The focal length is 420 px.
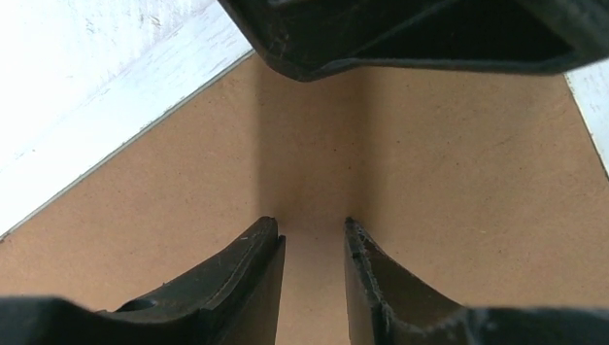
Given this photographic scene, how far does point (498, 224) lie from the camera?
151 millimetres

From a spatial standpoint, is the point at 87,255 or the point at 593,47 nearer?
the point at 593,47

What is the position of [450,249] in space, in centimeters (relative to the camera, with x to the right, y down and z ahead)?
(5.6, 2.9, 15.7)

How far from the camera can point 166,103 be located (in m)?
0.164

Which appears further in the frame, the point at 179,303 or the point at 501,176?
the point at 501,176

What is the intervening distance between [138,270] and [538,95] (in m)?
0.166

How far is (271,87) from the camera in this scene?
0.146 m

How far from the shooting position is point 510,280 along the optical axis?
15.9 centimetres

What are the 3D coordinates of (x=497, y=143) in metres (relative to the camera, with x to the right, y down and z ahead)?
(0.066, -0.010, 0.140)

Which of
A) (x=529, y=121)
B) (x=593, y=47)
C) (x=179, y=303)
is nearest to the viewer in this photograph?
(x=593, y=47)

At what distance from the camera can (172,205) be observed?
0.541 feet

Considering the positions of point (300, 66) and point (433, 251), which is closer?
point (300, 66)

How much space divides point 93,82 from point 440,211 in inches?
5.50

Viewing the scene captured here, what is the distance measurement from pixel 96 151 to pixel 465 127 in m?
0.144

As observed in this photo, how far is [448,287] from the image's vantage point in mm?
163

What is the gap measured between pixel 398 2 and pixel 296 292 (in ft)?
0.418

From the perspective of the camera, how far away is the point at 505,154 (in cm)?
14.2

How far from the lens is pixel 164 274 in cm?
17.6

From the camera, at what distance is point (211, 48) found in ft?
0.501

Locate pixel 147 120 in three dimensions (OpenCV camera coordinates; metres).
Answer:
(-0.061, -0.020, 0.168)

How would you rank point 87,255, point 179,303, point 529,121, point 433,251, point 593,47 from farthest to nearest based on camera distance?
point 87,255
point 433,251
point 529,121
point 179,303
point 593,47

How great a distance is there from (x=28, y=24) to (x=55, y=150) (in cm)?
4.9

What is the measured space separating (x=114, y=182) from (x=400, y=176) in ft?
0.370
